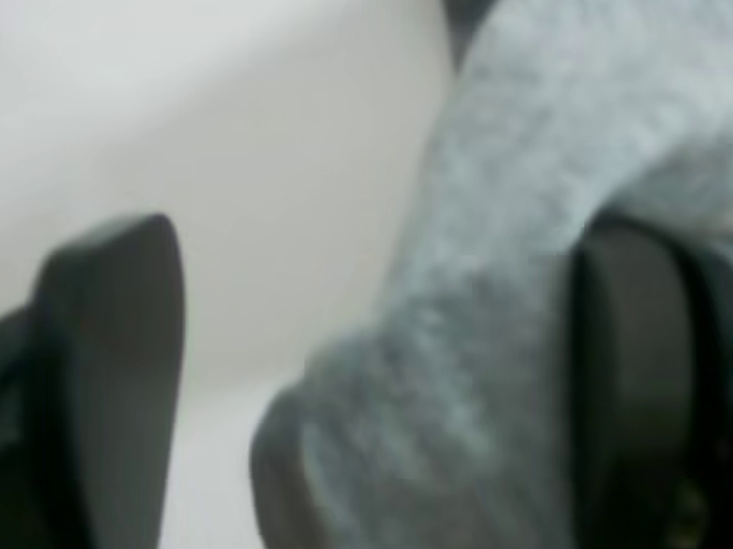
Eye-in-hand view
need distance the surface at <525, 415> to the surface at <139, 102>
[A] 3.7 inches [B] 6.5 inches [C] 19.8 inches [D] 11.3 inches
[B]
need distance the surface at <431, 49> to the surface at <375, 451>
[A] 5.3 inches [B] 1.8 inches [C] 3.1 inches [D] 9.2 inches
[A]
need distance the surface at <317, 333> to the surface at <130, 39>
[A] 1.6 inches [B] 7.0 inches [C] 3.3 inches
[C]
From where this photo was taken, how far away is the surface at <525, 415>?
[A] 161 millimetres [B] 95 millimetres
[B]
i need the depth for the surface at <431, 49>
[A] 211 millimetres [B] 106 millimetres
[A]
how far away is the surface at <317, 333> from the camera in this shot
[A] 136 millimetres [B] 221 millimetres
[B]
